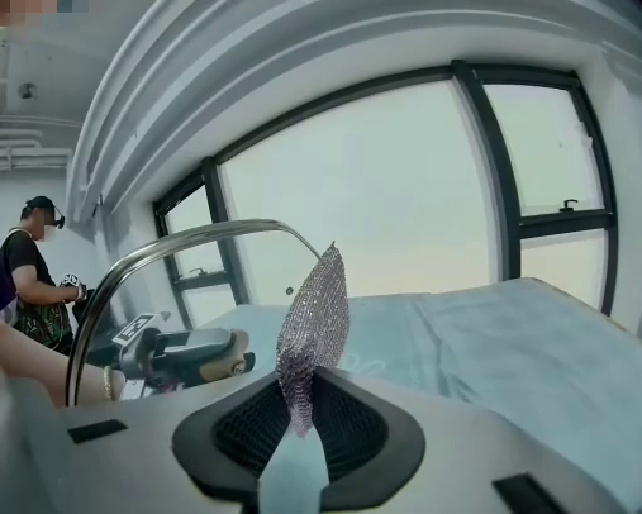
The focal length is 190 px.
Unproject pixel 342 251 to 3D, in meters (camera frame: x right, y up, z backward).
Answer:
(0.125, 0.034, -1.112)

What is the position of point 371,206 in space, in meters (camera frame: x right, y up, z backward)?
(0.274, 0.271, -1.019)

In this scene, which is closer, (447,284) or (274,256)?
(447,284)

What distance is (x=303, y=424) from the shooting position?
0.092 m

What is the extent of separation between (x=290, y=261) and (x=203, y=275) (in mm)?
897

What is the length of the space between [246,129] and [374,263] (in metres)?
1.160

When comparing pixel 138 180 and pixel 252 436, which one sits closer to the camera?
pixel 252 436

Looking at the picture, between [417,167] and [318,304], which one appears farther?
[417,167]

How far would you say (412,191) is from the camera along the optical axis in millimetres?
938

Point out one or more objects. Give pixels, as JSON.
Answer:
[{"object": "silvery mesh scrubbing cloth", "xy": [312, 318]}]

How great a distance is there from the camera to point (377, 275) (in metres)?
1.064

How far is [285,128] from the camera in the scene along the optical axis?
1099 mm

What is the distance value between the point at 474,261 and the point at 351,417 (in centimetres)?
114.0

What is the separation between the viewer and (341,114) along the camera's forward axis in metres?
0.980

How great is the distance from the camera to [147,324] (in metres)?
0.177

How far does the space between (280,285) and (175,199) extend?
1298 mm

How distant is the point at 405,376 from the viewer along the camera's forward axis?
0.297 m

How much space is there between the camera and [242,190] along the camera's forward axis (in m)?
1.276
